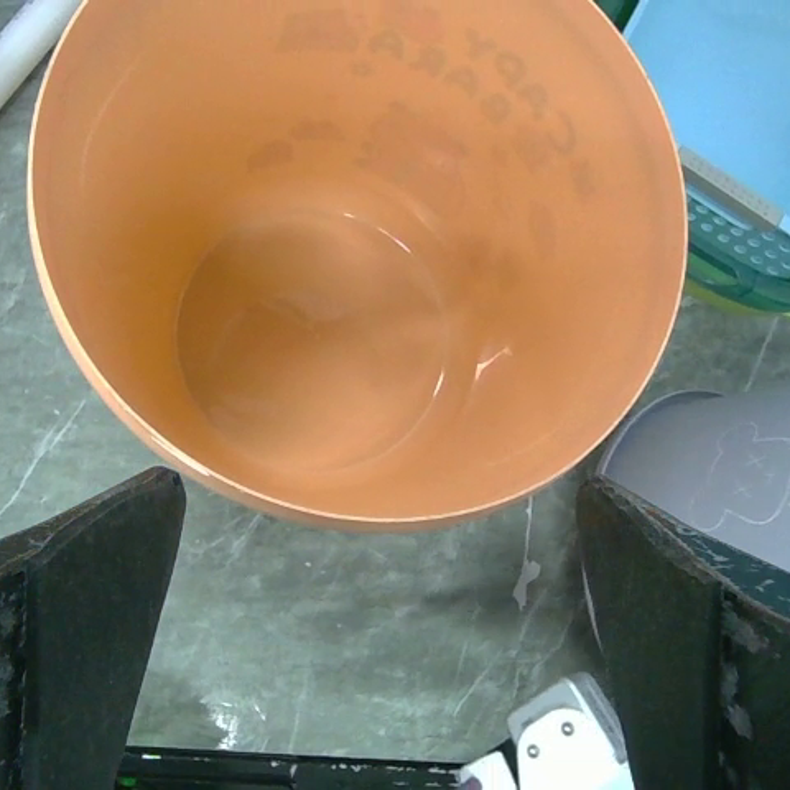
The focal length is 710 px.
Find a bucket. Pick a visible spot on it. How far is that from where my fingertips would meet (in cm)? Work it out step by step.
Where the fingertips would meet: at (377, 483), depth: about 14.9 cm
Bucket: at (357, 188), depth: about 47.1 cm
Forward = object depth - fingertip depth = 47.1 - 14.9 = 32.2 cm
Right of the fingertips: about -2.6 cm
Down from the fingertips: about -15.7 cm
Straight-line distance = sqrt(forward^2 + right^2 + down^2) = sqrt(32.2^2 + (-2.6)^2 + (-15.7)^2) = 35.9 cm
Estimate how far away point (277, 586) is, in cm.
45.6
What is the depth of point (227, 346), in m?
0.47
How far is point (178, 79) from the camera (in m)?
0.30
